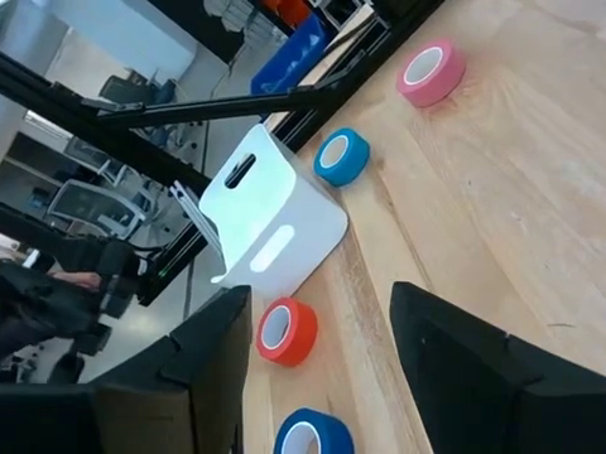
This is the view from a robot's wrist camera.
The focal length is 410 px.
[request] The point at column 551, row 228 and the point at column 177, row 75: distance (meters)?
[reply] 5.210 m
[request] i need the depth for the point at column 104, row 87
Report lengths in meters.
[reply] 4.485 m
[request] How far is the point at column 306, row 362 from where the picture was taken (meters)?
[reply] 0.368 m
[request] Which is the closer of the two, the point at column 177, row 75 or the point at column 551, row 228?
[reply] the point at column 551, row 228
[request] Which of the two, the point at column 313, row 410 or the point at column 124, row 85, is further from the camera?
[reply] the point at column 124, row 85
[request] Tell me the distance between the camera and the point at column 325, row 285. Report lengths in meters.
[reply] 0.399 m
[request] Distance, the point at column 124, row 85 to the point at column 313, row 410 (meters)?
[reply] 5.034 m
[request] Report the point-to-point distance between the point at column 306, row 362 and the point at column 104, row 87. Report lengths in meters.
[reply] 4.996 m
